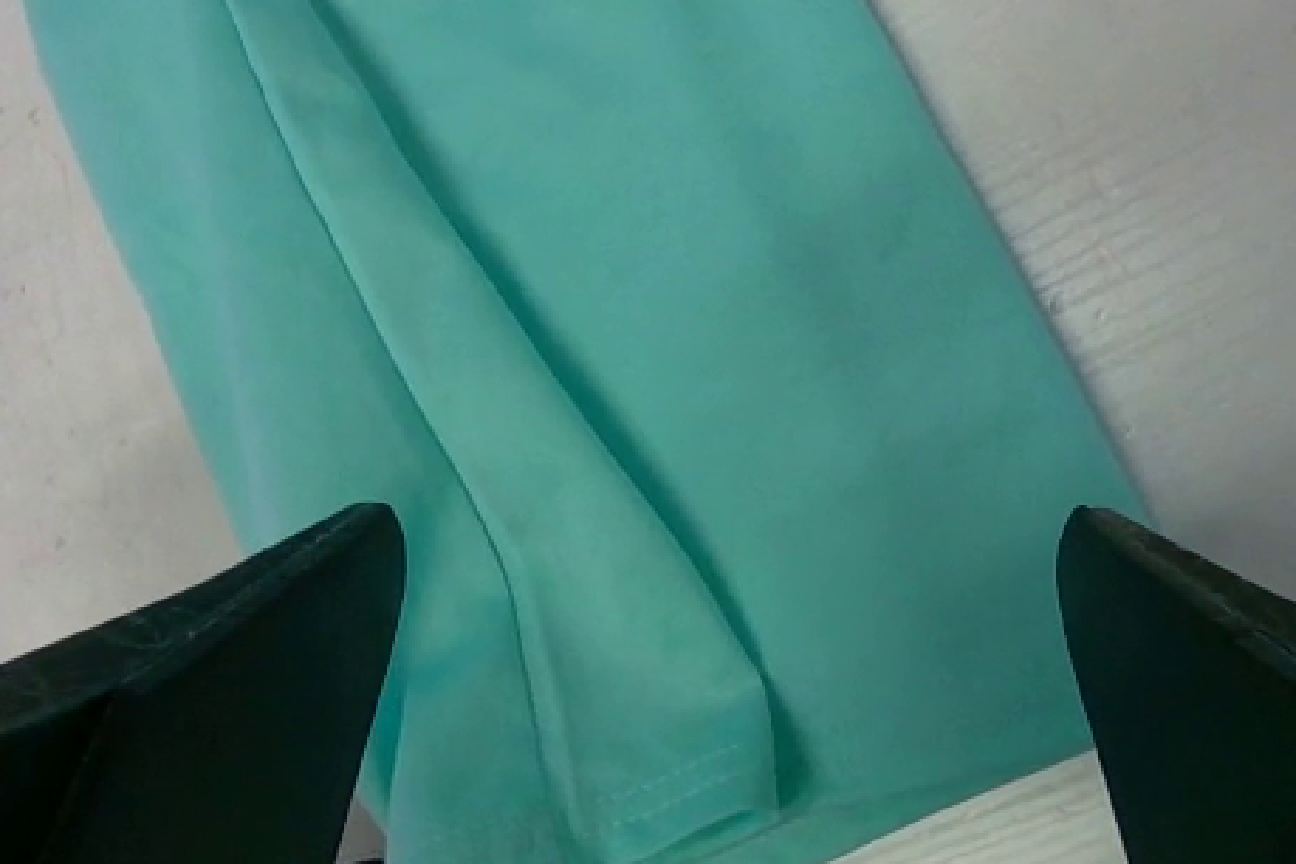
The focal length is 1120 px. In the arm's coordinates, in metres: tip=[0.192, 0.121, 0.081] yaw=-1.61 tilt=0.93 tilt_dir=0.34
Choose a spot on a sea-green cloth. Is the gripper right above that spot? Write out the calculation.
Sea-green cloth: pixel (540, 204)
Going straight down, the gripper lands at: (897, 461)
Offset right in the picture ≈ -0.087 m
Offset up in the picture ≈ 0.056 m
Picture right, in the arm's axes = (cos(yaw), sin(yaw)) = (cos(-1.61), sin(-1.61)) = (-0.039, -0.999)
Picture up, in the arm's axes = (-sin(yaw), cos(yaw)) = (0.999, -0.039)
Move = offset right × picture right + offset up × picture up = -0.087 × (-0.039, -0.999) + 0.056 × (0.999, -0.039) = (0.059, 0.085) m
New position = tip + move = (0.192, 0.121) + (0.059, 0.085) = (0.251, 0.206) m
Distance to move = √(0.059² + 0.085²) = 0.103 m
Lined up (within 0.02 m)? 0.103 ≥ 0.02, so no
